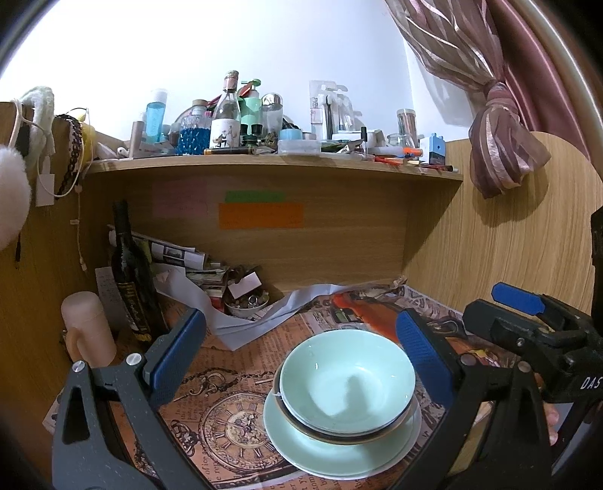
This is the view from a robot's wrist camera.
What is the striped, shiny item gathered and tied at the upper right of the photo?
It is a curtain.
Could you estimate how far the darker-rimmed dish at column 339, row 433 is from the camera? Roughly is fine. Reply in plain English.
Somewhere near 15 cm.
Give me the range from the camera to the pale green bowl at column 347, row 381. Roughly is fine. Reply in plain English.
Roughly 25 cm.
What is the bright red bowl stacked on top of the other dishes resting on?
The top bowl is pale green, not red; it rests on other dishes.
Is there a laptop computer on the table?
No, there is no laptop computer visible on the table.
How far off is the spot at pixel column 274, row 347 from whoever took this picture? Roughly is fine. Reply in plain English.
The camera is 41 cm from the spot at pixel column 274, row 347.
